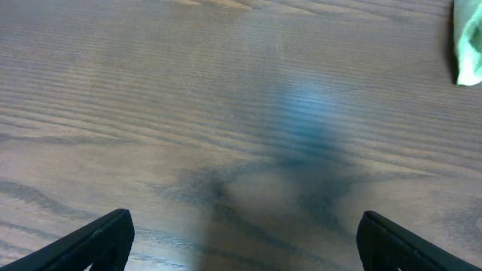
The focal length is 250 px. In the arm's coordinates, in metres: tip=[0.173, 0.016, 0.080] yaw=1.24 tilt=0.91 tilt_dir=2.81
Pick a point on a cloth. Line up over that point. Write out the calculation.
Cloth: pixel (469, 53)
Spot straight below the gripper: (241, 237)
Error right in the picture ~ 0.226 m
Error up in the picture ~ 0.168 m
Picture right, in the arm's axes = (cos(yaw), sin(yaw)) = (cos(1.24), sin(1.24)) = (0.325, 0.946)
Picture up, in the arm's axes = (-sin(yaw), cos(yaw)) = (-0.946, 0.325)
Move = error right * picture right + error up * picture up = 0.226 * (0.325, 0.946) + 0.168 * (-0.946, 0.325) = (-0.085, 0.268) m
New position = tip + move = (0.173, 0.016) + (-0.085, 0.268) = (0.088, 0.284) m
Length of the move = sqrt((-0.085)**2 + 0.268**2) = 0.281 m
Lined up before moving (within 0.02 m)? 0.281 >= 0.02, so no
